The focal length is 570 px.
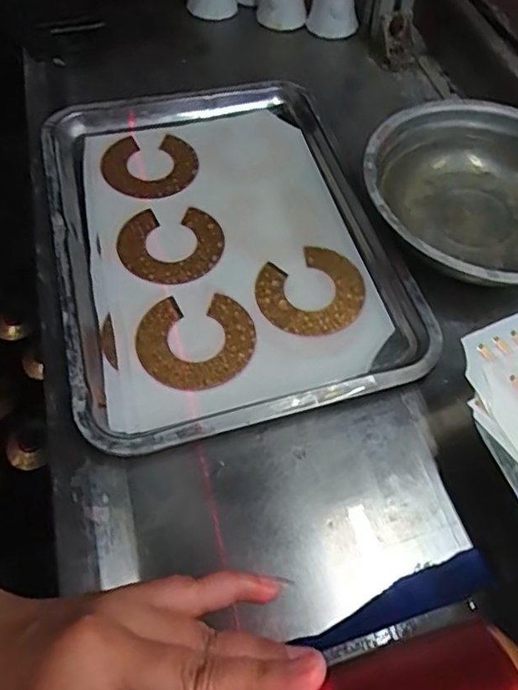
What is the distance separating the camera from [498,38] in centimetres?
57.5

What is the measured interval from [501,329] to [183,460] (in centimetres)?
22.1

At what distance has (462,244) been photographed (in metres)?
0.467

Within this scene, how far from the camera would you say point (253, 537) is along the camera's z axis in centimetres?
35.8

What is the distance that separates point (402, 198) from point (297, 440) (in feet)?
0.780

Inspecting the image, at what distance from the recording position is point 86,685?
21.8cm

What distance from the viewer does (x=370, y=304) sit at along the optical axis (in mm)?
435

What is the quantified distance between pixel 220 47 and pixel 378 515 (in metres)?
0.574

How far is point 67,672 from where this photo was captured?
0.218 meters

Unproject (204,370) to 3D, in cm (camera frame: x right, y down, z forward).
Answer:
(-3.8, 1.8, 41.1)

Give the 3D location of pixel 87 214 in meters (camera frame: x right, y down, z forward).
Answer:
(-0.143, -0.110, 0.481)

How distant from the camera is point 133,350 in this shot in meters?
0.418

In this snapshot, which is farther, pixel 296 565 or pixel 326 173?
pixel 326 173

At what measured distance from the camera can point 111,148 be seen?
52.5cm

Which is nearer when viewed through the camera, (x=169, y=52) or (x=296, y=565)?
(x=296, y=565)

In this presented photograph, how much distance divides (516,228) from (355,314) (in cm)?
17.3

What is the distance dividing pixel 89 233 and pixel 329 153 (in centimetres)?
23.5

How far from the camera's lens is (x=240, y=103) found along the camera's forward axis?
561 millimetres

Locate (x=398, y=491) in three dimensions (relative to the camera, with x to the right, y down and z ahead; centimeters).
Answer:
(9.0, 9.4, 37.4)

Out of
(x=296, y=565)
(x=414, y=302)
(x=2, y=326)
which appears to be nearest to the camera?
(x=296, y=565)

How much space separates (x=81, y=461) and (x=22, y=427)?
543mm

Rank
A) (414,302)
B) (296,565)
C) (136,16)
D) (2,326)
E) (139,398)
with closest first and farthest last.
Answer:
(296,565), (139,398), (414,302), (136,16), (2,326)

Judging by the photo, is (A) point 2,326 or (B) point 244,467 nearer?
(B) point 244,467
